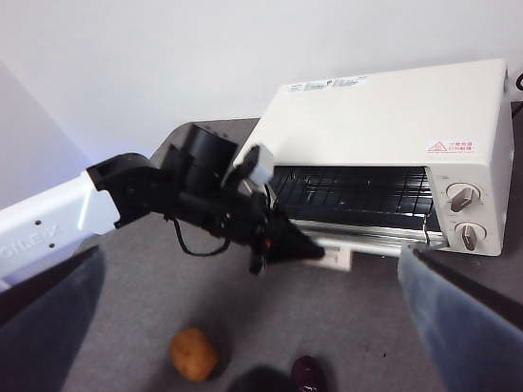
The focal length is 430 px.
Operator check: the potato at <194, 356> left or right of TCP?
left
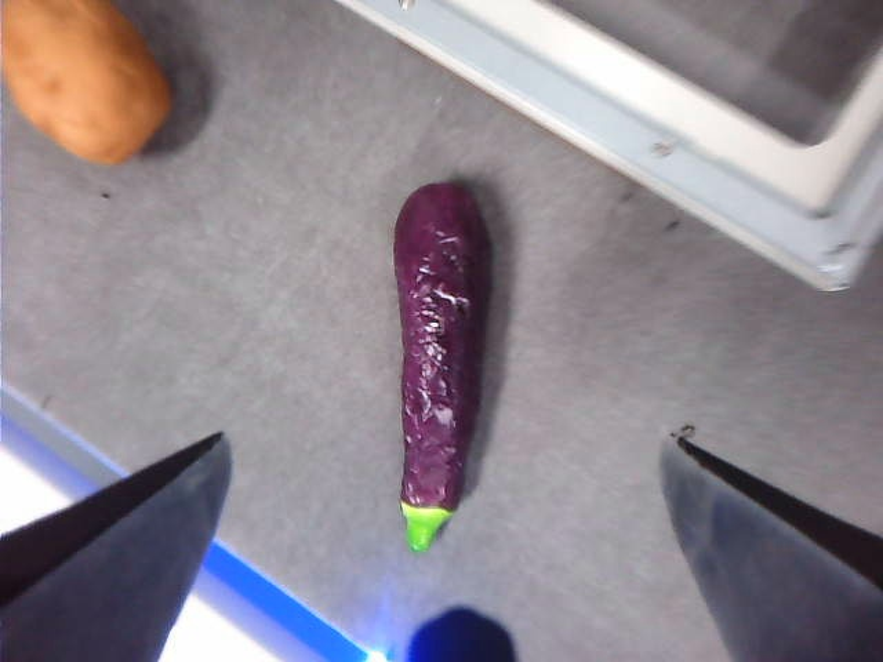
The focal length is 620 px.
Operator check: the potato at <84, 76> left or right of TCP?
left
